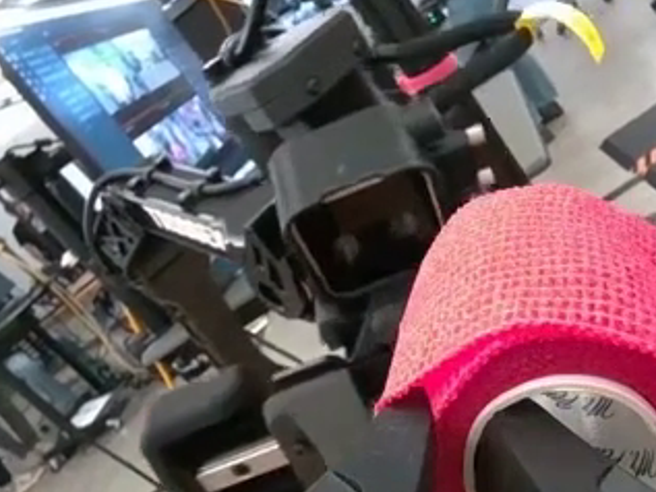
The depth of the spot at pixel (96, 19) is 126.4 cm.
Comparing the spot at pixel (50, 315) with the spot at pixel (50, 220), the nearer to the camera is the spot at pixel (50, 220).
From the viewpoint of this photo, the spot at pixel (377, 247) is 21.4 cm away.
